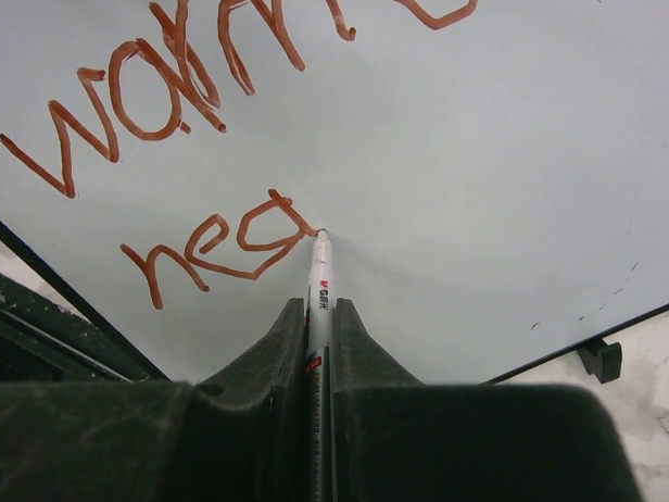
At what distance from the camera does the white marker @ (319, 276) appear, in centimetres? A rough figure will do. about 15 centimetres
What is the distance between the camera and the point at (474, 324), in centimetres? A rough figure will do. about 22 centimetres
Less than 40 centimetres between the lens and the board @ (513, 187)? yes
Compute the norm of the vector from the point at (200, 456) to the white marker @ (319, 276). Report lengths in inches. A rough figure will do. about 5 inches
